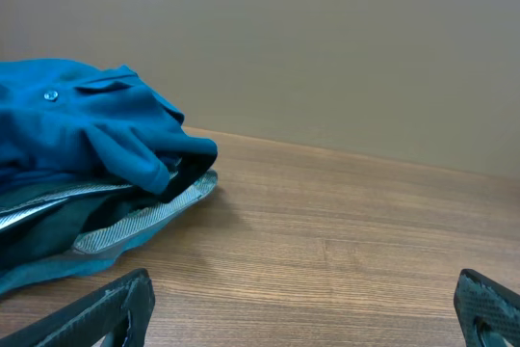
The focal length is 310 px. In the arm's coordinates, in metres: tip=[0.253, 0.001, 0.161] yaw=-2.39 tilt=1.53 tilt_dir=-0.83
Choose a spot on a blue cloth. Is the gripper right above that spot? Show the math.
Blue cloth: at (89, 125)
Spot straight below the gripper: below the picture
Offset right in the picture ≈ -0.162 m
Offset up in the picture ≈ 0.157 m
Picture right, in the arm's axes = (cos(yaw), sin(yaw)) = (cos(-2.39), sin(-2.39)) = (-0.731, -0.683)
Picture up, in the arm's axes = (-sin(yaw), cos(yaw)) = (0.683, -0.731)
Move = offset right × picture right + offset up × picture up = -0.162 × (-0.731, -0.683) + 0.157 × (0.683, -0.731) = (0.226, -0.004) m
Goal = tip + move = (0.253, 0.001) + (0.226, -0.004) = (0.479, -0.003) m
Distance to move = √(0.226² + (-0.004)²) = 0.226 m
Lined up (within 0.02 m)? 0.226 ≥ 0.02, so no
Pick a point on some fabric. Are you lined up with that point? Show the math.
Fabric: at (99, 245)
Spot straight below the gripper: below the picture
Offset right in the picture ≈ -0.142 m
Offset up in the picture ≈ 0.122 m
Picture right, in the arm's axes = (cos(yaw), sin(yaw)) = (cos(-2.39), sin(-2.39)) = (-0.731, -0.683)
Picture up, in the arm's axes = (-sin(yaw), cos(yaw)) = (0.683, -0.731)
Move = offset right × picture right + offset up × picture up = -0.142 × (-0.731, -0.683) + 0.122 × (0.683, -0.731) = (0.187, 0.008) m
Goal = tip + move = (0.253, 0.001) + (0.187, 0.008) = (0.440, 0.009) m
Distance to move = √(0.187² + 0.008²) = 0.187 m
Lined up (within 0.02 m)? 0.187 ≥ 0.02, so no
